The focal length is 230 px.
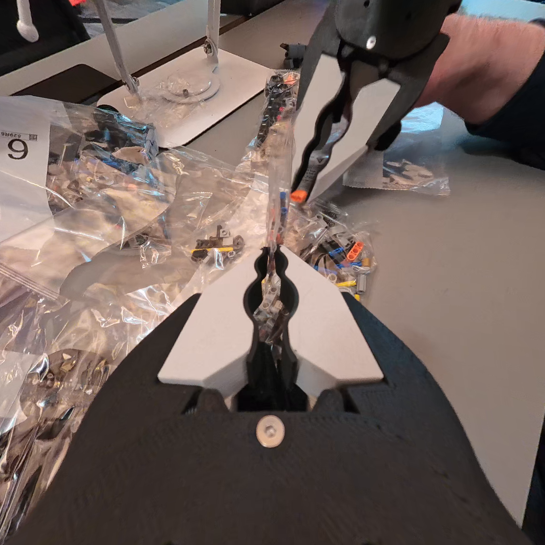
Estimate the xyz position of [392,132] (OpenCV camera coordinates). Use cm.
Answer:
(10.3, -12.0, 19.6)

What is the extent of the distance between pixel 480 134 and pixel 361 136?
180mm

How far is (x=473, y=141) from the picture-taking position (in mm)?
283

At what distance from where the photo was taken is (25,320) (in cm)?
17.7

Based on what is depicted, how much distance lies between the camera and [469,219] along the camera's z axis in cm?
23.2

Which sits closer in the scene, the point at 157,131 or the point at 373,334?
the point at 373,334

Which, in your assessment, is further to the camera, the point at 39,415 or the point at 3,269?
the point at 3,269

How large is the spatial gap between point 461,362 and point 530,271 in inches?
4.62

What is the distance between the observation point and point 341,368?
0.066 meters

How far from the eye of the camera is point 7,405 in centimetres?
14.7

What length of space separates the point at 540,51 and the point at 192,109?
1.163ft

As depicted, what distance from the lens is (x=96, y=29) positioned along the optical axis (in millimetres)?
2028

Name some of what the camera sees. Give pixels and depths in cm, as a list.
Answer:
- counter (442, 265): 20.9 cm
- white numbered label (23, 147): 19.7 cm

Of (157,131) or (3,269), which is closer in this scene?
(3,269)

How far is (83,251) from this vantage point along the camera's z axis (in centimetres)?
19.1

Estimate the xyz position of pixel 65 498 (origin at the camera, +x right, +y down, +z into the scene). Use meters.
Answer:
(-0.039, 0.043, 0.043)

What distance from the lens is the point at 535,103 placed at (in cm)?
21.2

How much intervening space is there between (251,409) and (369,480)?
0.134 metres
